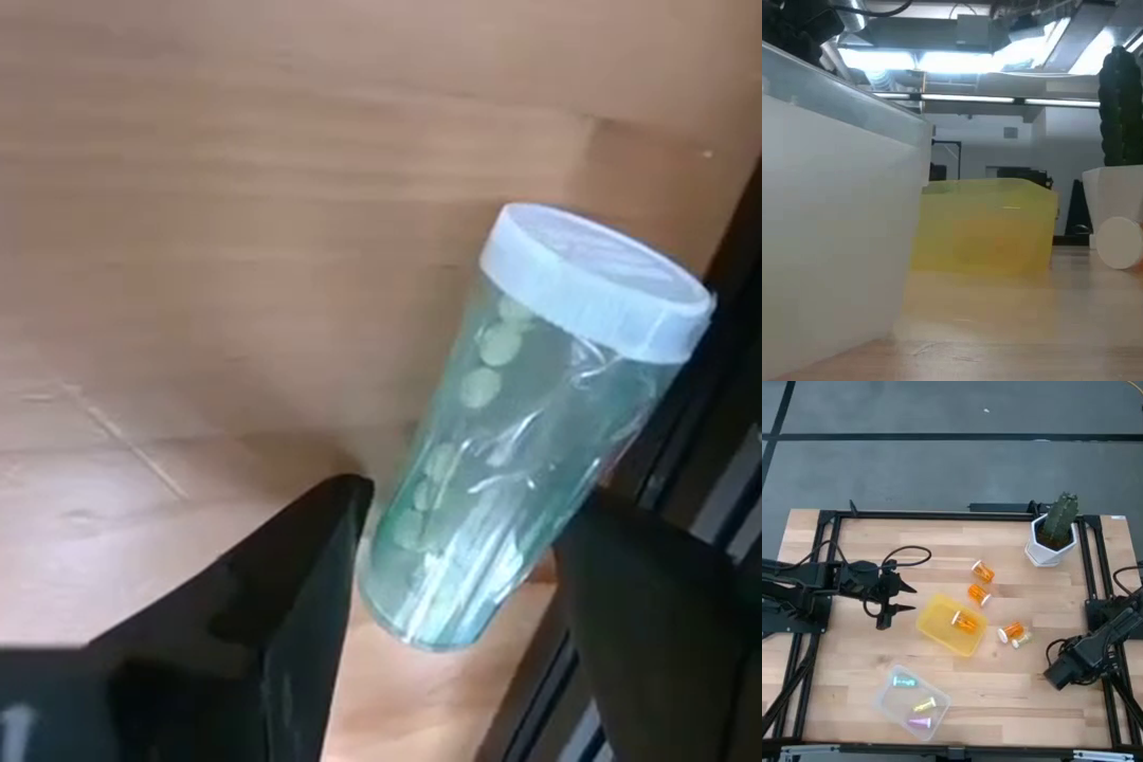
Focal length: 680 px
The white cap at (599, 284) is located 4.9 cm from the end effector's fingertips.
